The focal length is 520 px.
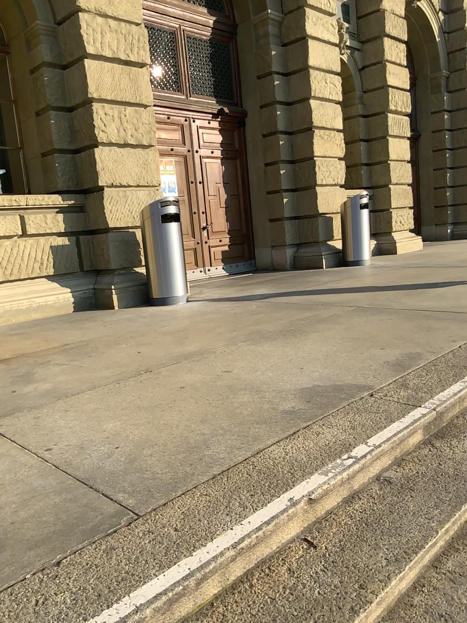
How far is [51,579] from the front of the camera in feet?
4.44

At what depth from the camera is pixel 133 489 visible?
5.93 feet

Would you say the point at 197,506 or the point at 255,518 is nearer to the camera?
the point at 255,518

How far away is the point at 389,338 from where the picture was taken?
3.66 meters

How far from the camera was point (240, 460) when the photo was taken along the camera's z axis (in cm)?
195

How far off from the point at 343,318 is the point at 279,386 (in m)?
1.85

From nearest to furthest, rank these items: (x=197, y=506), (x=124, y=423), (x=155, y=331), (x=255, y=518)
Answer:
(x=255, y=518)
(x=197, y=506)
(x=124, y=423)
(x=155, y=331)

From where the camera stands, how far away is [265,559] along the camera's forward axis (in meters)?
1.57

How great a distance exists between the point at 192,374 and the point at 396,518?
5.24 feet

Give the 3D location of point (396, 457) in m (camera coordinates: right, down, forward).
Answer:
(0.69, 0.64, 2.18)

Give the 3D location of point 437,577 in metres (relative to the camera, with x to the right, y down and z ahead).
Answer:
(0.65, 0.87, 1.65)

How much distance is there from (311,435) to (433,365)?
3.74ft

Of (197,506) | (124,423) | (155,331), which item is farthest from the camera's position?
(155,331)

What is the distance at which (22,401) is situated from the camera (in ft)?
9.27

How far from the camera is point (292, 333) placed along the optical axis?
401 cm

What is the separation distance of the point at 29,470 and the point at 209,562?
37.7 inches

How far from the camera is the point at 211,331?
4.22 meters

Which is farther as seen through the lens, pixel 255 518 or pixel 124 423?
pixel 124 423

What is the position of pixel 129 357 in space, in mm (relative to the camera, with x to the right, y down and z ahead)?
(-713, 365, 3559)

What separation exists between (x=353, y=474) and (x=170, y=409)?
102cm

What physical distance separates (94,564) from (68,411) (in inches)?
52.6

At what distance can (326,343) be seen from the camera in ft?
12.0
